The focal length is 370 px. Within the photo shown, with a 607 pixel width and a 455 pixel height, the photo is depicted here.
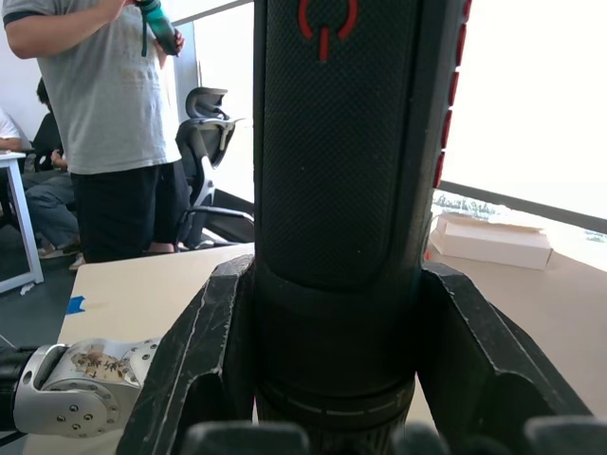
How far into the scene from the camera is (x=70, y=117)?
1.110m

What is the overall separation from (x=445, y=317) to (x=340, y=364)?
2.2cm

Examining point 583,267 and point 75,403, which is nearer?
point 75,403

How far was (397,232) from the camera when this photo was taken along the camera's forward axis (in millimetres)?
63

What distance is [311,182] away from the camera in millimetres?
61

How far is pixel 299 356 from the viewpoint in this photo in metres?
0.073

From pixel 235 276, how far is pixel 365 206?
0.032 meters

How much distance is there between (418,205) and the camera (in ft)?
0.208

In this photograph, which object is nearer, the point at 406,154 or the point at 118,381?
the point at 406,154

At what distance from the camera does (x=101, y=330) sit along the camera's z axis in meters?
0.436

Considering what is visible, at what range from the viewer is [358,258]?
63 millimetres

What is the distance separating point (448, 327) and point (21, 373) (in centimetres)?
30.3

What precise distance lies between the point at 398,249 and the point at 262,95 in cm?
3.5

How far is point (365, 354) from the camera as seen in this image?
71 millimetres

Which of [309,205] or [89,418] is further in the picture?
[89,418]

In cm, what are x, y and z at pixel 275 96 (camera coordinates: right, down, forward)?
(-0.5, -2.1, 6.0)

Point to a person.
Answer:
(114, 114)

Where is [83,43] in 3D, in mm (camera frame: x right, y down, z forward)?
(-615, -512, 1033)
